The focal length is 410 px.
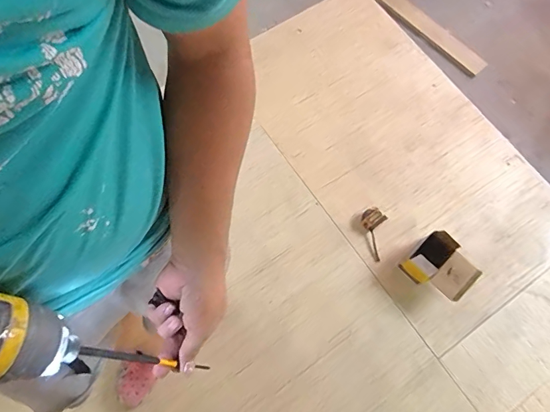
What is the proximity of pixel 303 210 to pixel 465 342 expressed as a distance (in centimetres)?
58.5

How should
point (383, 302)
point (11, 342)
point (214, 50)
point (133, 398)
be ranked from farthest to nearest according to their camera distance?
point (383, 302)
point (133, 398)
point (214, 50)
point (11, 342)

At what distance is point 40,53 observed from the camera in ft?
0.588

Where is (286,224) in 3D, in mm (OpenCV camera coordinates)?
(37, 59, 1287)

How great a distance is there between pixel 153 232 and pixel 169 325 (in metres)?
0.099

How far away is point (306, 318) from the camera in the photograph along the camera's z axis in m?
1.205

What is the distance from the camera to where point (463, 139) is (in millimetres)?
1306

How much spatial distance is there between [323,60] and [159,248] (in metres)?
1.170

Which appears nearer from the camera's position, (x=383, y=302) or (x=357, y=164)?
(x=383, y=302)

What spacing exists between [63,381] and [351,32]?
52.90 inches

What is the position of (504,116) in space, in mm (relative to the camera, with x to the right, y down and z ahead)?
(790, -308, 1410)

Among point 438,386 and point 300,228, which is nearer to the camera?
point 438,386

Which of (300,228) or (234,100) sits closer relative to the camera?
(234,100)

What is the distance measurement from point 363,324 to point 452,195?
48.5cm

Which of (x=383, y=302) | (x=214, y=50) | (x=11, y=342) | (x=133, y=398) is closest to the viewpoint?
(x=11, y=342)

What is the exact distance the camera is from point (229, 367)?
47.25 inches

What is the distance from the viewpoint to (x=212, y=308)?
16.46 inches

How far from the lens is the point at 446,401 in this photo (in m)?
1.047

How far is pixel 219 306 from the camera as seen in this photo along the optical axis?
16.57 inches

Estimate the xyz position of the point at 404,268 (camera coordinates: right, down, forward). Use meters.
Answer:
(0.373, 0.181, 1.183)

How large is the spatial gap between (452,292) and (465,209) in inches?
11.32

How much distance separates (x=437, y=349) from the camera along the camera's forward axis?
3.647 ft

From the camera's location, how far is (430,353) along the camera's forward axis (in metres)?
1.106
